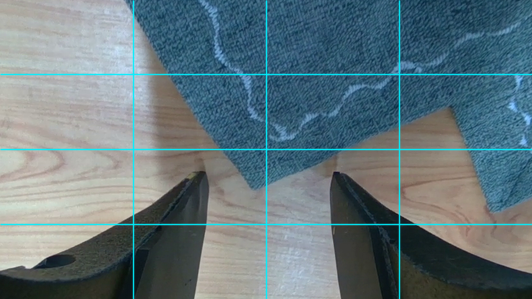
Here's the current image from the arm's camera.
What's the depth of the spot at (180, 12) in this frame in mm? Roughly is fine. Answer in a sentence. The distance from the camera to the spot at (180, 12) is 115 millimeters.
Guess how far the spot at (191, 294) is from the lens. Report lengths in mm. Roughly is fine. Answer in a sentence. The distance from the camera to the spot at (191, 294) is 123 millimeters.
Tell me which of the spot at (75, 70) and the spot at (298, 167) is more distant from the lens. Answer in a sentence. From the camera's viewpoint, the farther of the spot at (75, 70) and the spot at (298, 167) is the spot at (298, 167).
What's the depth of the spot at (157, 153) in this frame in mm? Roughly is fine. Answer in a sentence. In this image, the depth of the spot at (157, 153) is roughly 145 millimeters.
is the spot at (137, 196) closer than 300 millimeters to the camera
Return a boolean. True
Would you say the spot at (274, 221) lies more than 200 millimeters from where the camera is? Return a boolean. False
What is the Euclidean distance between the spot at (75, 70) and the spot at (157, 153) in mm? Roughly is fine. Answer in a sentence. Between the spot at (75, 70) and the spot at (157, 153), the distance is 38 millimeters.
